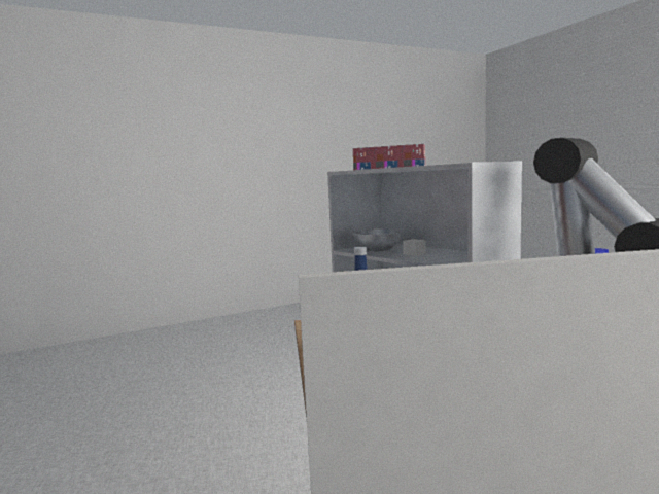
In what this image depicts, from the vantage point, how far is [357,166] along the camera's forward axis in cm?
133.3

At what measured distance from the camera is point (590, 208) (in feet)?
3.125

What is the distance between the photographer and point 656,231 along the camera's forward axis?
2.795 ft

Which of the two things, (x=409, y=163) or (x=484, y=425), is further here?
(x=409, y=163)

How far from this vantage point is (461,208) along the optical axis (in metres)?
1.289

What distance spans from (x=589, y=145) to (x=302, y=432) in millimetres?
1755

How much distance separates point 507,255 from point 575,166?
0.908 ft

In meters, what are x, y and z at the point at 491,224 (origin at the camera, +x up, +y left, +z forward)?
(0.052, -0.383, 1.073)

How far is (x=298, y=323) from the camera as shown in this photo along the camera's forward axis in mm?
1525

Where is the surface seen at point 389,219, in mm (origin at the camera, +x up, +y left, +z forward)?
(91, -200, 1507)

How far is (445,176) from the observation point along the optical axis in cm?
131.7

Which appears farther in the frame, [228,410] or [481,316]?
[228,410]

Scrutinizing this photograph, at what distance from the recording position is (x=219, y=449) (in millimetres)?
2057

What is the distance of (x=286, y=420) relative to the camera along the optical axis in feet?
7.470

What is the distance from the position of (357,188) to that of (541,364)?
2.955 feet

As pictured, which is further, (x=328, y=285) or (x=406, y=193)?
(x=406, y=193)

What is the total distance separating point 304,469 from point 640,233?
1557mm

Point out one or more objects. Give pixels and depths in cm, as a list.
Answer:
- block [414, 247]: 125.7 cm
- bowl [378, 240]: 132.1 cm
- box [388, 156]: 130.5 cm
